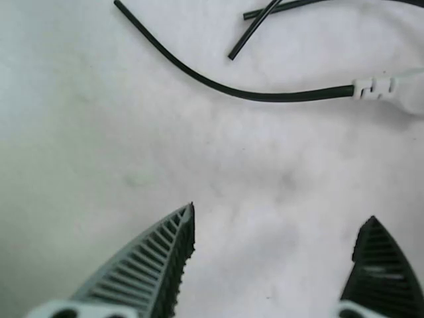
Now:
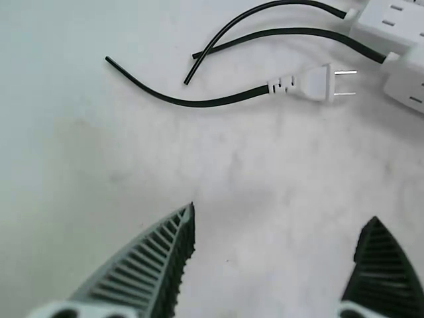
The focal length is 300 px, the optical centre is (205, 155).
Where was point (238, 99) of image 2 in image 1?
[307, 97]
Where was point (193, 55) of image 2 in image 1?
[245, 15]
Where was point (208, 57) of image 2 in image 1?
[265, 21]
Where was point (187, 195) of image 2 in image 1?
[221, 214]
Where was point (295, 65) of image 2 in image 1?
[389, 51]
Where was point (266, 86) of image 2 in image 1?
[351, 87]
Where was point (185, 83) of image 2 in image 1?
[230, 57]
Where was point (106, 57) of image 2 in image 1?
[115, 1]
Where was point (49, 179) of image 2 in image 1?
[40, 172]
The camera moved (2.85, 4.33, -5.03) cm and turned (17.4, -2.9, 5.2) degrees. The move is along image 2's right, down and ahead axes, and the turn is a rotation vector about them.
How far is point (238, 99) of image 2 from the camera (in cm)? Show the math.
Same point in image 1: (307, 97)
Lens distortion: small
Without the rotation = (307, 97) rotated by (-17.4, 2.9, -5.2) degrees = (321, 179)
Parallax in x = 321 - 238 = 83 px
Pixels from centre = 321 - 205 = 116 px
Depth = (focal length * move right - pixels from centre * move ahead) / parallax = (300 * 2.85 - 116 * (-5.03)) / 83 = (855 - (-583.48)) / 83 = 1438.48 / 83 = 17.3 cm
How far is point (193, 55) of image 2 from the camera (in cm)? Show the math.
Same point in image 1: (245, 15)
Lens distortion: small
Without the rotation = (245, 15) rotated by (-17.4, 2.9, -5.2) degrees = (249, 111)
Parallax in x = 249 - 193 = 56 px
Pixels from centre = 249 - 205 = 44 px
Depth = (focal length * move right - pixels from centre * move ahead) / parallax = (300 * 2.85 - 44 * (-5.03)) / 56 = (855 - (-221.32)) / 56 = 1076.32 / 56 = 19.2 cm
